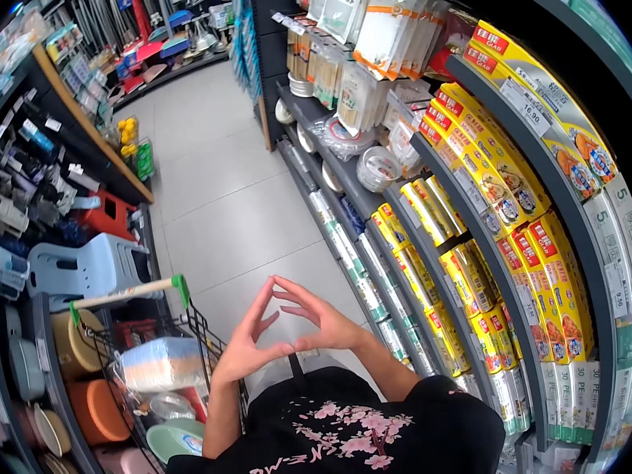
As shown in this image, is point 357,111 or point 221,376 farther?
point 357,111

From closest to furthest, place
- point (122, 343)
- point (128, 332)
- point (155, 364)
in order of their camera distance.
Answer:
point (155, 364), point (122, 343), point (128, 332)

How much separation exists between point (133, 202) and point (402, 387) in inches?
74.50

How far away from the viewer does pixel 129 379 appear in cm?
52.5

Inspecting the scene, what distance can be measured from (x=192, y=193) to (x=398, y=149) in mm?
1615

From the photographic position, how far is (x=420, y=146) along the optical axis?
0.496m

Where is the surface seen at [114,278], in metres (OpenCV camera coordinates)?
(-0.926, 0.187, 0.823)

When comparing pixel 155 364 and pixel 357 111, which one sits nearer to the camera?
pixel 155 364

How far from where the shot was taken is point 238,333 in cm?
31.9

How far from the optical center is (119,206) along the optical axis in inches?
47.39

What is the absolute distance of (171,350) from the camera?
1.702 ft

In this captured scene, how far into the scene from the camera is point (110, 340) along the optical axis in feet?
2.320

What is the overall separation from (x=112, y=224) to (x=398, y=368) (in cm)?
153.2

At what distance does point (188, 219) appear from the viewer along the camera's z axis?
1.685m

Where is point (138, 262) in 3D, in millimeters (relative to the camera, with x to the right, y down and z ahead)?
(-1049, 144, 1156)

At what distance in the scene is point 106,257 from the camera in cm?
83.2

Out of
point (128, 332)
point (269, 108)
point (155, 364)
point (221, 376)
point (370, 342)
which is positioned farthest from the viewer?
point (269, 108)

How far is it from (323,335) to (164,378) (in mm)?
499

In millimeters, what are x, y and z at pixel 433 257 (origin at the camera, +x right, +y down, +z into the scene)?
(338, 57, 642)

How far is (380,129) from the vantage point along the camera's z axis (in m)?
1.055

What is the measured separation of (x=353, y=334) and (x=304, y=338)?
0.083 m

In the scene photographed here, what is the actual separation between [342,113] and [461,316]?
2.737ft

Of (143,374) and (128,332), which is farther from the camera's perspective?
(128,332)
